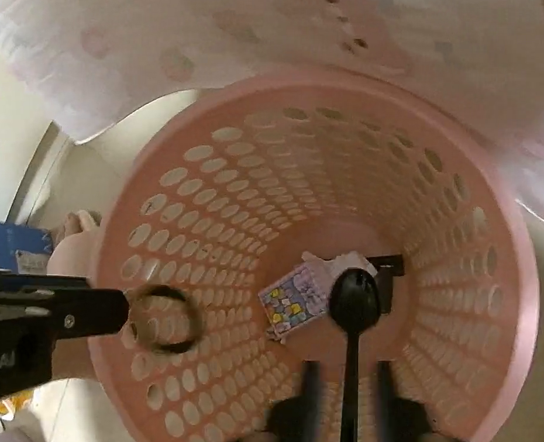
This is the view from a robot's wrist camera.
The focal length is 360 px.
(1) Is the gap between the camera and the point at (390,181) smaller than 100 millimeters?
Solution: Nope.
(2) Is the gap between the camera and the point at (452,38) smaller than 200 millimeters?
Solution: Yep.
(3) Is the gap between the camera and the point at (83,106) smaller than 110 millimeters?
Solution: Nope.
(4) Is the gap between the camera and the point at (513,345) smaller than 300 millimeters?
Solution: Yep.
